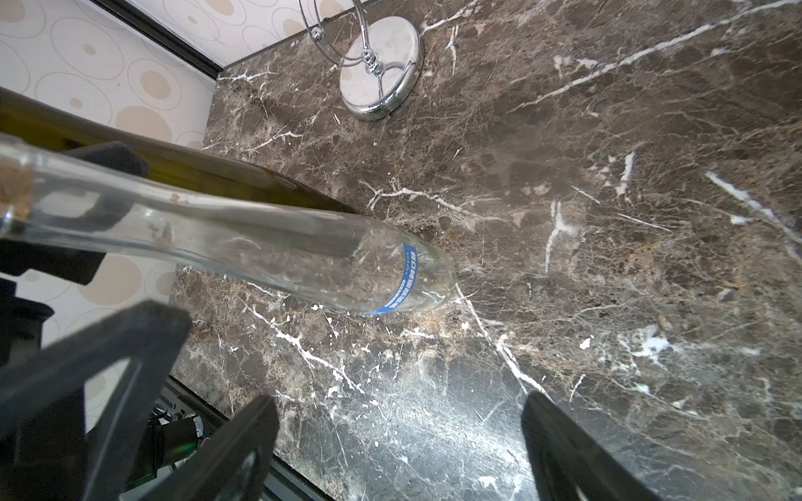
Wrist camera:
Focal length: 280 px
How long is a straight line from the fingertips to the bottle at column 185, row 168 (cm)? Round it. Something like 25 cm.
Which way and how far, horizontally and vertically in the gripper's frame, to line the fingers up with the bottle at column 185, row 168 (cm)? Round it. It's 18 cm to the left and 4 cm up in the gripper's frame.
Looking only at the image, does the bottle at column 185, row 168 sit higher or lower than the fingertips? In the image, the bottle at column 185, row 168 appears higher than the fingertips.
